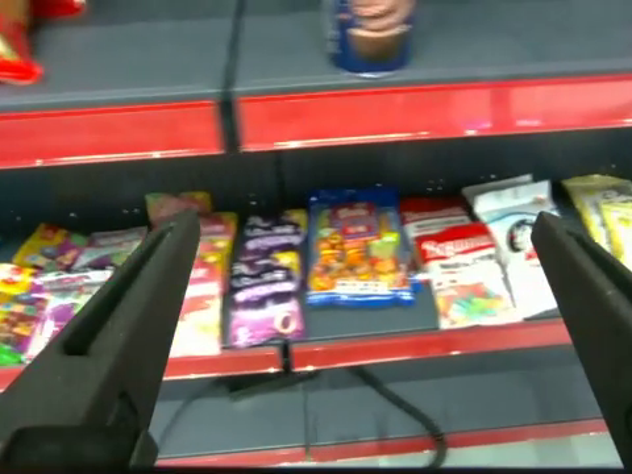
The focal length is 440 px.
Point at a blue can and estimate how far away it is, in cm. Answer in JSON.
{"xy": [370, 30], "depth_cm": 30.1}
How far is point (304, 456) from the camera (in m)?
0.93
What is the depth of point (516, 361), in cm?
103.6
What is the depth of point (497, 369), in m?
1.02
